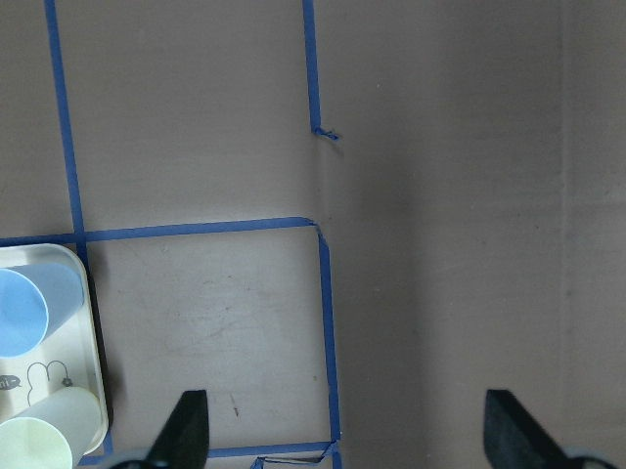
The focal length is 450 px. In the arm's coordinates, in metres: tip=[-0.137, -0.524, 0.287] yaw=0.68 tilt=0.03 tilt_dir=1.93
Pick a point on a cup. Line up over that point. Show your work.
Cup: pixel (40, 293)
Going straight down, the gripper lands at: (327, 270)
Error right in the picture ~ -0.239 m
Error up in the picture ~ -0.003 m
Picture right, in the arm's axes = (cos(yaw), sin(yaw)) = (cos(0.68), sin(0.68)) = (0.778, 0.629)
Picture up, in the arm's axes = (-sin(yaw), cos(yaw)) = (-0.629, 0.778)
Move = error right * picture right + error up * picture up = -0.239 * (0.778, 0.629) + (-0.003) * (-0.629, 0.778) = (-0.184, -0.153) m
Target = tip + move = (-0.137, -0.524) + (-0.184, -0.153) = (-0.321, -0.677) m
Length of the move = sqrt((-0.184)**2 + (-0.153)**2) = 0.239 m
Already lined up (within 0.02 m)? 0.239 >= 0.02, so no
